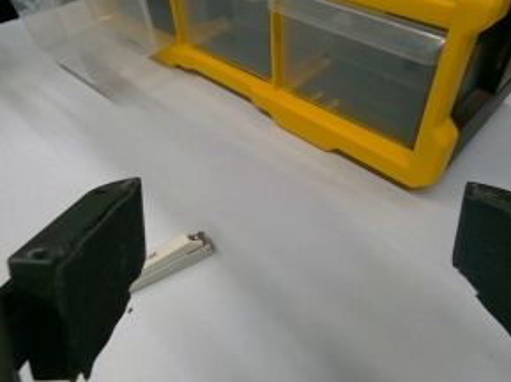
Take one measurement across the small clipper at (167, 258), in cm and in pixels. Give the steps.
Actual size ≈ 1.6 cm
Endpoints: (162, 246), (174, 271)
Apparent size = sqrt((174 - 162)^2 + (271 - 246)^2) = 28 px
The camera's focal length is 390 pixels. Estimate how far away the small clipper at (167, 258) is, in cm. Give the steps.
Depth = focal length * actual size / apparent size = 390 * 1.6 / 28 = 22.3 cm
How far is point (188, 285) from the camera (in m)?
0.215
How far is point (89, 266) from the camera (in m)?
0.069
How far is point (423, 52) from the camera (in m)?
0.193
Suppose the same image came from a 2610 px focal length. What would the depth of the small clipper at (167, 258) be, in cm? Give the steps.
Depth = focal length * actual size / apparent size = 2610 * 1.6 / 28 = 149.1 cm
